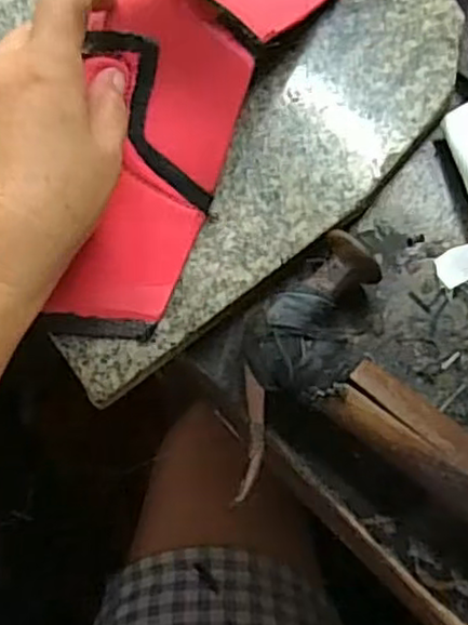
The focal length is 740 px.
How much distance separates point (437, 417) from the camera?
0.306 metres

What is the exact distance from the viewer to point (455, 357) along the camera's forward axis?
0.335 m

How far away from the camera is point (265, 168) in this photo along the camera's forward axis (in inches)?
13.43

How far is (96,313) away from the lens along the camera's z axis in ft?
1.045

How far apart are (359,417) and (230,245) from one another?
0.092 metres

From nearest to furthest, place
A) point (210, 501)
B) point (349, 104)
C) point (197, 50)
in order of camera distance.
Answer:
point (197, 50)
point (349, 104)
point (210, 501)

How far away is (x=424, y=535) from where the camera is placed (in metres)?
0.318

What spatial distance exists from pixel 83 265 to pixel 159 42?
10.3 cm

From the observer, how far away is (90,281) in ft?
1.047

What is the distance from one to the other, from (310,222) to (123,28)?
0.396ft

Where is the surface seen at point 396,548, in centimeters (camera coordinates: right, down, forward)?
(6.5, 9.4, 31.5)

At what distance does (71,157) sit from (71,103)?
0.83 inches

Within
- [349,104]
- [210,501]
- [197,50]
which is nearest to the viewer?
[197,50]

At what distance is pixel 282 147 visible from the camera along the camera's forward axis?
1.129 feet

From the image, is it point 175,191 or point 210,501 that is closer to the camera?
point 175,191

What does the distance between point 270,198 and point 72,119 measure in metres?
0.107

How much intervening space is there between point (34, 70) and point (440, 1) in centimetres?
21.9

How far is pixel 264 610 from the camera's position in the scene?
19.33 inches

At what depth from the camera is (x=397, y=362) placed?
0.335 metres

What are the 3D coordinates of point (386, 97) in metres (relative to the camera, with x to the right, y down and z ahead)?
(0.073, -0.103, 0.351)

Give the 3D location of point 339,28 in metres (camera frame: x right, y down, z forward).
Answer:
(0.053, -0.142, 0.363)

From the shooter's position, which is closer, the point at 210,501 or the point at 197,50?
the point at 197,50
